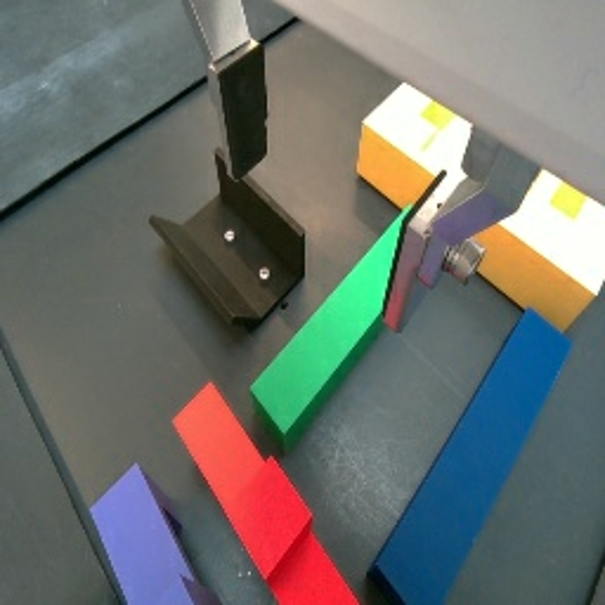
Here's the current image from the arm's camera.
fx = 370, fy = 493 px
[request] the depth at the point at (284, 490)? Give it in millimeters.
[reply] 189
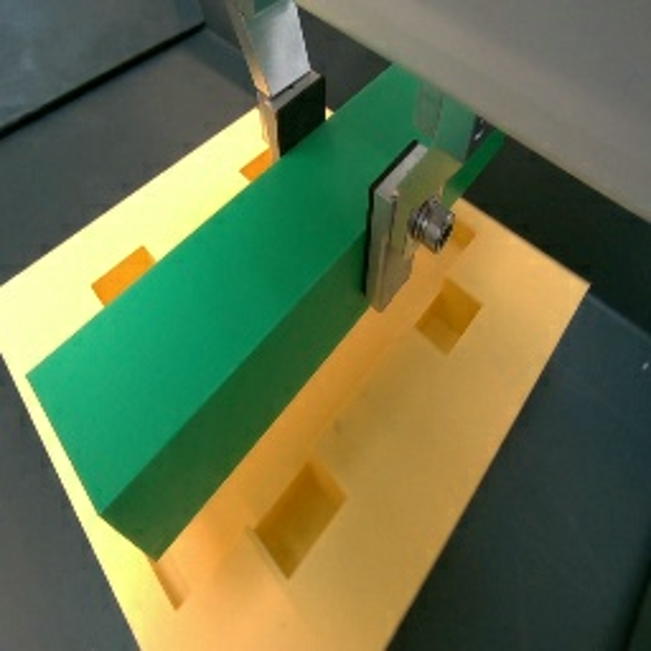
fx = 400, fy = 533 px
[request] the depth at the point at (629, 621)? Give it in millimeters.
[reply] 182
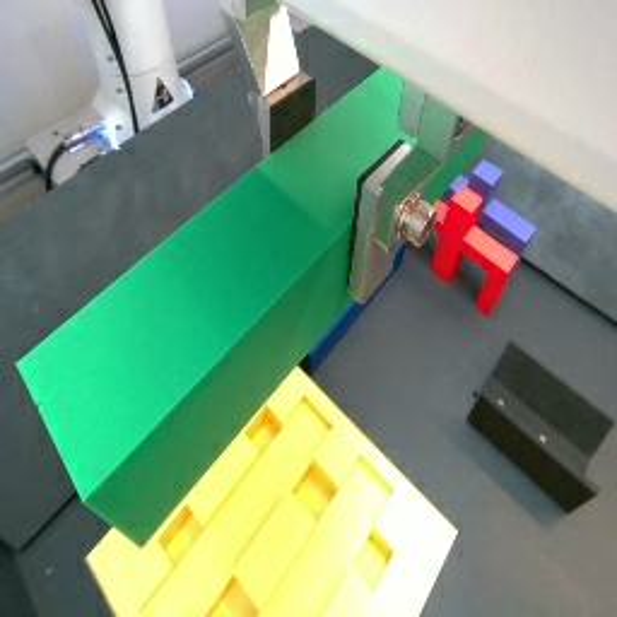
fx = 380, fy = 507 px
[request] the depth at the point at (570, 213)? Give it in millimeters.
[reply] 520
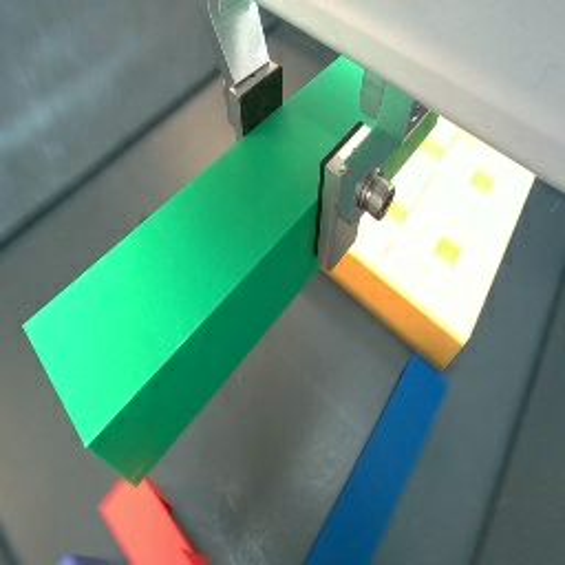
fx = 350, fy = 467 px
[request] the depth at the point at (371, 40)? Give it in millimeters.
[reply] 68
